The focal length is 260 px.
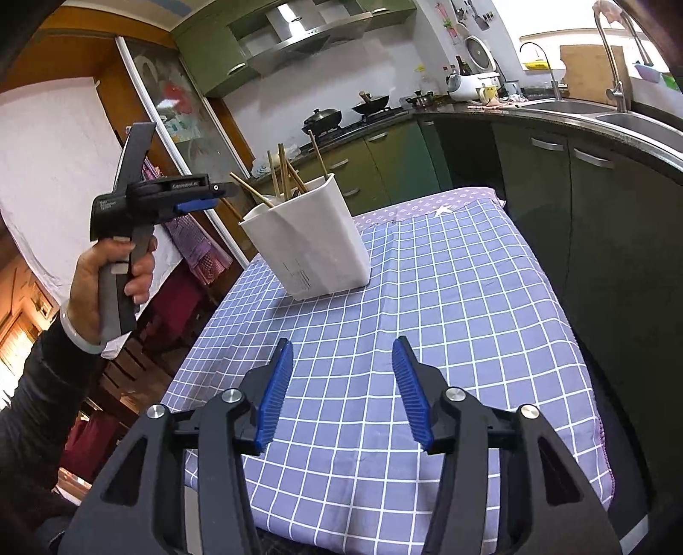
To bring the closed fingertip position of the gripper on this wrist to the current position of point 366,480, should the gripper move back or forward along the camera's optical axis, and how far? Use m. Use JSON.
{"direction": "forward", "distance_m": 0.044}

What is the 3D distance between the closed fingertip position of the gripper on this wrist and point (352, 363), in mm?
164

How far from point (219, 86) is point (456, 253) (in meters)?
2.087

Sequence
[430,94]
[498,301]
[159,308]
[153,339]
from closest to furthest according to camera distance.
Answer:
[498,301] → [159,308] → [153,339] → [430,94]

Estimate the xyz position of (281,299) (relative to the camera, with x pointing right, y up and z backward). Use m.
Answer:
(-0.103, -0.031, -0.459)

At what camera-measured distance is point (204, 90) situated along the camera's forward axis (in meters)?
1.379

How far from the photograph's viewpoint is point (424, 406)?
0.077 meters

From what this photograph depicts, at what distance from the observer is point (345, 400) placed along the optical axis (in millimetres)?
248

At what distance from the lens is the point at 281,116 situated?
6.166 ft

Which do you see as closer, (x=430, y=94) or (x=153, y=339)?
(x=153, y=339)

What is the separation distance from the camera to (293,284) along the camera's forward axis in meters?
0.405

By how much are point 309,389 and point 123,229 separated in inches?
10.32

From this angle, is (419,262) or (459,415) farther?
(419,262)

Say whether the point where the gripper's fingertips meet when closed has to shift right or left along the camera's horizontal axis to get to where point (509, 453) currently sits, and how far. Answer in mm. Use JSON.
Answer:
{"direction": "right", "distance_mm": 54}

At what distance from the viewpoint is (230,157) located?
1.674 metres

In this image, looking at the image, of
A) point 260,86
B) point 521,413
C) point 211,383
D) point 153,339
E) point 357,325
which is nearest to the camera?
point 521,413

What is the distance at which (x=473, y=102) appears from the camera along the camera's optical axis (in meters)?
0.883

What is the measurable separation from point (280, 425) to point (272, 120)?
7.551ft

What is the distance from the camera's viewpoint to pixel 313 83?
1.732m

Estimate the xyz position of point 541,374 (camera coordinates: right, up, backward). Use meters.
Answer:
(0.178, -0.081, -0.169)

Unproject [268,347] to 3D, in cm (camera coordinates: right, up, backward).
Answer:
(-10.4, -9.6, -36.9)

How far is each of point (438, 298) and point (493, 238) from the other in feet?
0.455

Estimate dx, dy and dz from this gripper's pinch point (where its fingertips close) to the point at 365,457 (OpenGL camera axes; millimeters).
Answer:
(22, -116, -62)

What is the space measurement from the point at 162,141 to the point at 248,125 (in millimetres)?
1097

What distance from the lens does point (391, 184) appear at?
1765 millimetres

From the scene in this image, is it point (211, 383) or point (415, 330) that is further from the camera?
point (211, 383)
